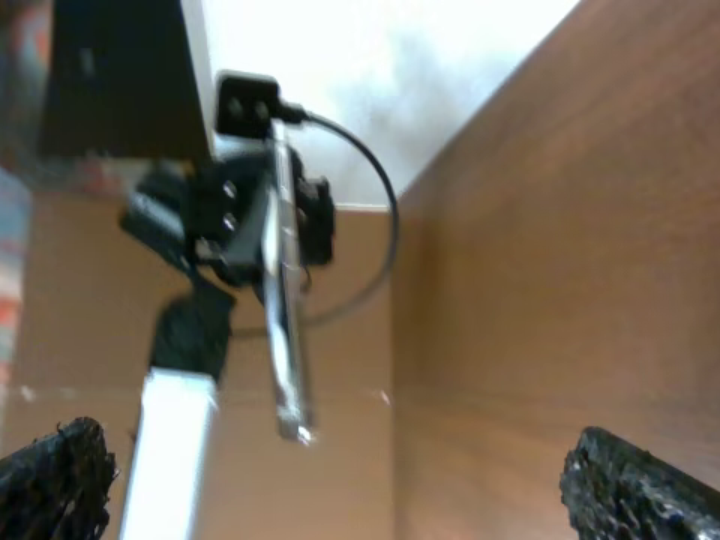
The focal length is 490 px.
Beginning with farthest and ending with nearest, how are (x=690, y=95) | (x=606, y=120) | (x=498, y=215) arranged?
(x=498, y=215), (x=606, y=120), (x=690, y=95)

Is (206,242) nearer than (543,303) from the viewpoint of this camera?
Yes

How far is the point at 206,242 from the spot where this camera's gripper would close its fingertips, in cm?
25.4

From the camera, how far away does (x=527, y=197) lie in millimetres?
551

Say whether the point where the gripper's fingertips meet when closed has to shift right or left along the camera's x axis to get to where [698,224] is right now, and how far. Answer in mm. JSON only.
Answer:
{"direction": "right", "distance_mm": 237}

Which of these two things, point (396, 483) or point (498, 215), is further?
point (396, 483)

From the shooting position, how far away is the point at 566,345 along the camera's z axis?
0.474m

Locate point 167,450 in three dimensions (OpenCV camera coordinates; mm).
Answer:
(-149, 140, 370)

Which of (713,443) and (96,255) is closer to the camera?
(713,443)

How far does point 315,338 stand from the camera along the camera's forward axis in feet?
3.359

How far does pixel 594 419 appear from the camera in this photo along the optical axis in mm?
431

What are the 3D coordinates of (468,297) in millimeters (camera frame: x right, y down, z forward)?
(152, 39, 687)

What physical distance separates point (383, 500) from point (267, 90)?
2.868 ft

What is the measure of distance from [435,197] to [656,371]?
0.505 m

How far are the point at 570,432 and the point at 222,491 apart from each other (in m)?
0.686

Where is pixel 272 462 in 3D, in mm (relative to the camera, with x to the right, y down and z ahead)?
(-171, 374, 938)

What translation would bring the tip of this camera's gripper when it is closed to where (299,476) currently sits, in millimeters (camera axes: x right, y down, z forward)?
(-116, 369, 852)

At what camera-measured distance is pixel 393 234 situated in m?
1.062

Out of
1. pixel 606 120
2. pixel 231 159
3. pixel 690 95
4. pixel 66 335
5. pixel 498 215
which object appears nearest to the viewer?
pixel 231 159

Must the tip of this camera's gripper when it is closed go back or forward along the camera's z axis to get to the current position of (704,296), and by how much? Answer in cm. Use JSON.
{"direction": "forward", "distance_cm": 23.9}

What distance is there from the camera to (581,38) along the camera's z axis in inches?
18.44

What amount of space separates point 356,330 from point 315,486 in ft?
1.047

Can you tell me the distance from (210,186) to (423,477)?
678 millimetres

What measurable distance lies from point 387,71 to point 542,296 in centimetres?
32.1

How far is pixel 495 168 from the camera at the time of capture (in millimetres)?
624

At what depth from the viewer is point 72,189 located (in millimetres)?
941

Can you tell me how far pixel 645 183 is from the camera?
38.7 centimetres
